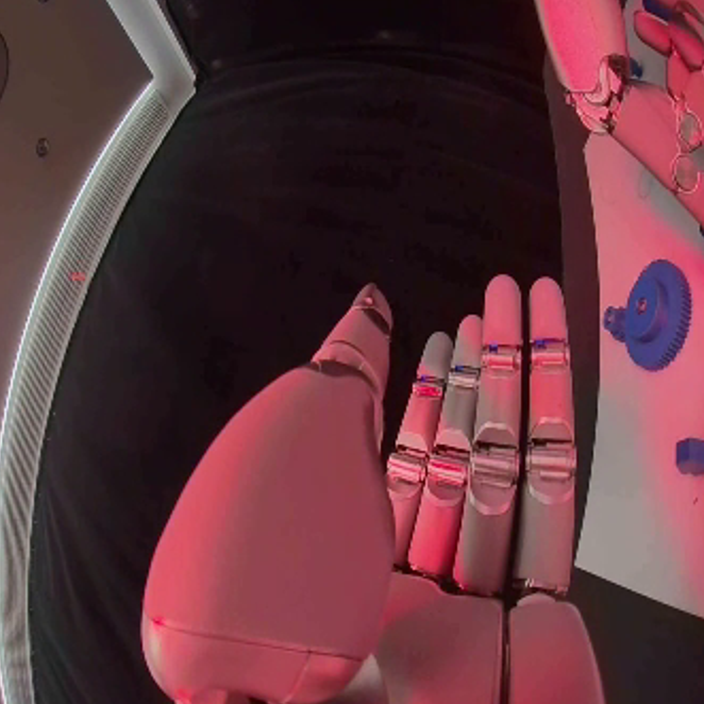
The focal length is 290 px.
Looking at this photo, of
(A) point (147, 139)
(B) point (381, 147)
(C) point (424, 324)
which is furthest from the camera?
(A) point (147, 139)

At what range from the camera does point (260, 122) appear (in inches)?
33.21

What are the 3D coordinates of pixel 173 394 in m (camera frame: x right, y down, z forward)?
(-0.452, 0.075, 0.645)

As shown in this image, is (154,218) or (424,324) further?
(154,218)

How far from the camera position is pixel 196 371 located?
0.647 metres

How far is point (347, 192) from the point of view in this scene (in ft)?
2.278

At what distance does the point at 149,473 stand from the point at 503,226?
0.990 m

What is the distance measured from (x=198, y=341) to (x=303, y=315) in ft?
0.920

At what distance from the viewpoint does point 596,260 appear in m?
0.240

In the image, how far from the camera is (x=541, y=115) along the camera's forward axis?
67.0 centimetres

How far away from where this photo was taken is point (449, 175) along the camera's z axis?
659mm

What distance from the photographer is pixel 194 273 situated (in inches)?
28.52

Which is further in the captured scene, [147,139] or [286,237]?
[147,139]

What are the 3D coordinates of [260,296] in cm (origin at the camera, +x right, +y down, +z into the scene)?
(-21.4, -10.8, 66.2)

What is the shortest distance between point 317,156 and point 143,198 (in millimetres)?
711

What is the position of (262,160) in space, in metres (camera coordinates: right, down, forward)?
(-0.263, -0.467, 0.786)

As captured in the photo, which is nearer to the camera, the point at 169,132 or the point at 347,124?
the point at 347,124

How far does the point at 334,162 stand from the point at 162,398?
0.672m

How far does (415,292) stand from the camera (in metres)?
0.597

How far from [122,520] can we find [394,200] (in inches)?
38.89

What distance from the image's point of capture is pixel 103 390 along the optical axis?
701 mm

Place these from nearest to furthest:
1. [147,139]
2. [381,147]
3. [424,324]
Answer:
[424,324] → [381,147] → [147,139]

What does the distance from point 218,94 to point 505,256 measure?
1189mm
